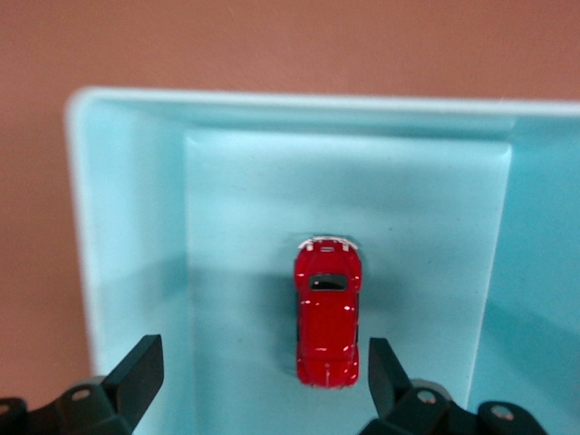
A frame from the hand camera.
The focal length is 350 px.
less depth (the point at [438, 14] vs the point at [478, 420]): the point at [478, 420]
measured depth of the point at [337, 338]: 22.5 cm
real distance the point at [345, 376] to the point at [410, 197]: 12.9 cm
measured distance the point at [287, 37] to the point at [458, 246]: 18.0 cm
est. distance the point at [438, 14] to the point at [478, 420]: 21.8 cm
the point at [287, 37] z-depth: 22.1 cm
